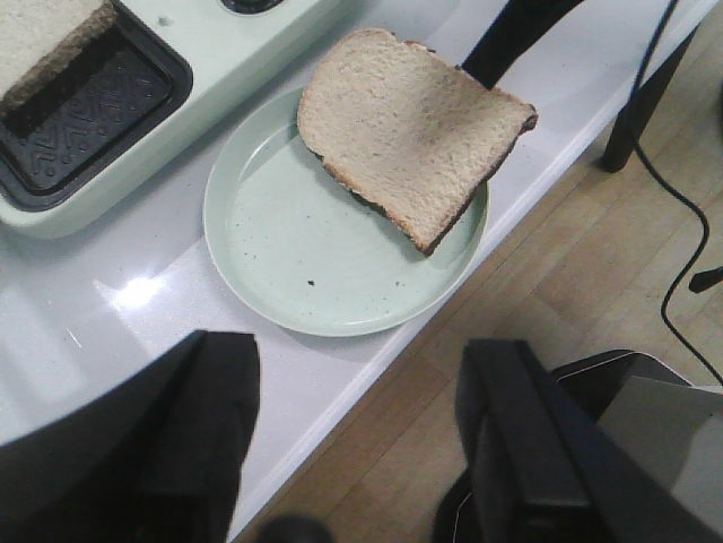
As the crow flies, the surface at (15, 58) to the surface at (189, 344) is three hundred forty-four millimetres.
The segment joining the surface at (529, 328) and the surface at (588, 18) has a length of seven hundred thirty-one millimetres.
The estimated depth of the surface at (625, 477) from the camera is seventy-five millimetres.
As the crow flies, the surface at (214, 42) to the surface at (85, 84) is eighty-nine millimetres.
